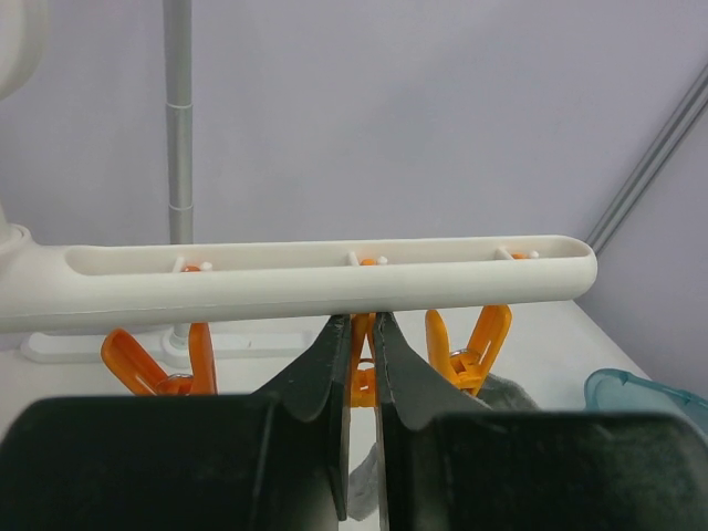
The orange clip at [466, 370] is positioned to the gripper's right.
